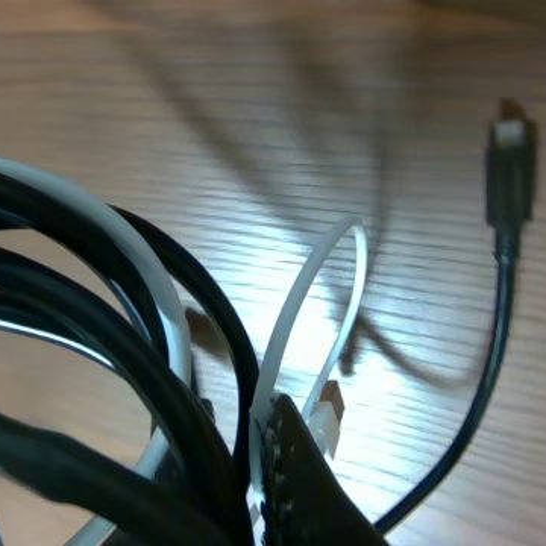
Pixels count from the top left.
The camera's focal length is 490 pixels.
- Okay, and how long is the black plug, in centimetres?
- Taking its longest dimension, the black plug measures about 4.3 centimetres.
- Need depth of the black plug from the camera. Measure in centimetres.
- In this image, the depth of the black plug is roughly 12.6 centimetres.
